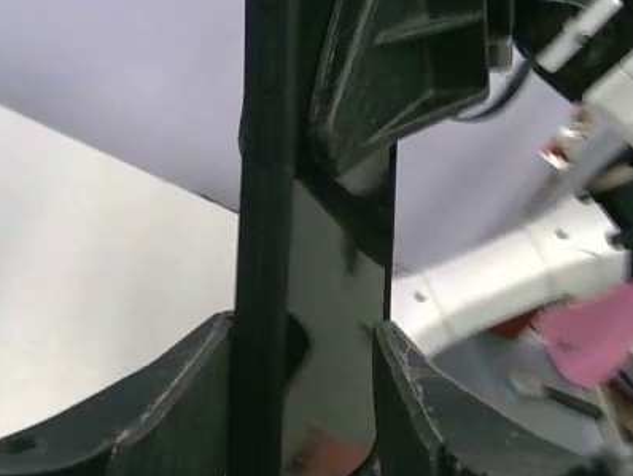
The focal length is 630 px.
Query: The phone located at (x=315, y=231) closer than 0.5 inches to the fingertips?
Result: No
